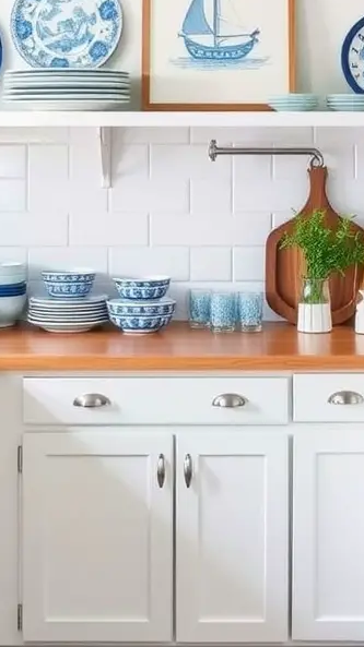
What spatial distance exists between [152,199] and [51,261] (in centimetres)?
36

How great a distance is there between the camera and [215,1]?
11.4 ft

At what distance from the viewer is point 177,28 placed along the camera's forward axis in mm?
3491

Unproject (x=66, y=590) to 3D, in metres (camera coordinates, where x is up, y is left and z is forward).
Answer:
(-0.67, 0.29, 3.08)

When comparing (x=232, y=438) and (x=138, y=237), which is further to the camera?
(x=138, y=237)

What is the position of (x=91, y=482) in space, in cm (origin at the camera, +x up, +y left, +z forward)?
(-40, 23, 305)

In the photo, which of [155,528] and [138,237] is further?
[138,237]

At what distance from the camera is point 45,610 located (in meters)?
3.08

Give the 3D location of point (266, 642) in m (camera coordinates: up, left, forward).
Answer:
(-0.80, -0.21, 3.09)

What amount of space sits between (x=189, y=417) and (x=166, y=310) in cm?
46

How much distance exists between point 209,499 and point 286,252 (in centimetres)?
88

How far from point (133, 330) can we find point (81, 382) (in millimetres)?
388

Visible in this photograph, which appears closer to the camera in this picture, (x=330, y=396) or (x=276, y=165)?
(x=330, y=396)

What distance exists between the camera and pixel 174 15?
349cm

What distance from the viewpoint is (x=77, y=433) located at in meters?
3.05

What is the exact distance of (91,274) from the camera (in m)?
3.45

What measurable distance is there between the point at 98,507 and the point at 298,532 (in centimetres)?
51

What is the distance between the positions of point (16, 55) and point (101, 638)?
168cm

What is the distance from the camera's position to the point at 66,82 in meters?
3.27

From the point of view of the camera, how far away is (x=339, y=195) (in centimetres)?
359

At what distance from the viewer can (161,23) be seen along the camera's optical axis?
11.5ft
